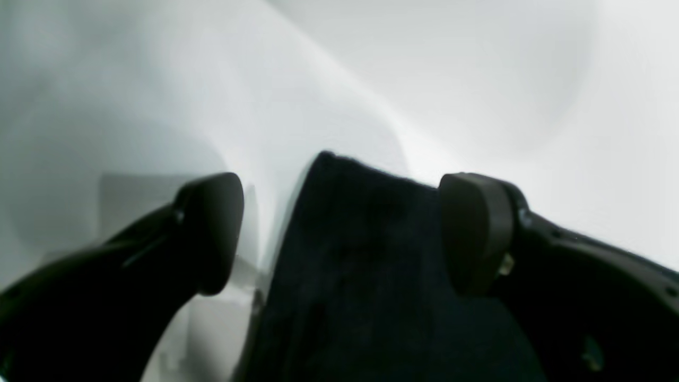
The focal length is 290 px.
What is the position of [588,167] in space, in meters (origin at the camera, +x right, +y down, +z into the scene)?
(0.123, -0.014, 0.145)

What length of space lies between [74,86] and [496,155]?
20.0 centimetres

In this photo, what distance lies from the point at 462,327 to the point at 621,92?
0.479ft

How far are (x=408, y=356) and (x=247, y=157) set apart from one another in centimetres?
11.3

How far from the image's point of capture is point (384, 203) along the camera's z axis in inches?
5.26

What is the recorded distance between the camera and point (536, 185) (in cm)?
14.3

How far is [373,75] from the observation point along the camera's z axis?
0.138 metres

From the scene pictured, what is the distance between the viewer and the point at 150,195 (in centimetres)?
13.0

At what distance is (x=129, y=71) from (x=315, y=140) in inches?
3.56

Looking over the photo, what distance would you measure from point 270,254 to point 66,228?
3.62 inches

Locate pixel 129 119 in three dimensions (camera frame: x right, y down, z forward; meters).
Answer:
(-0.098, -0.034, 0.130)

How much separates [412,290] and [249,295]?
0.074 metres

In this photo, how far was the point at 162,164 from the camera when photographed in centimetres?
13.1

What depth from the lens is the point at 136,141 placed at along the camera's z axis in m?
0.130

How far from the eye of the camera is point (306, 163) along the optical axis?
0.135m

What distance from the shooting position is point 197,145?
0.132 meters

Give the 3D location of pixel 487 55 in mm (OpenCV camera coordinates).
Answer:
(71, -69, 142)

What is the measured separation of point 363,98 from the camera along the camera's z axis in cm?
13.8
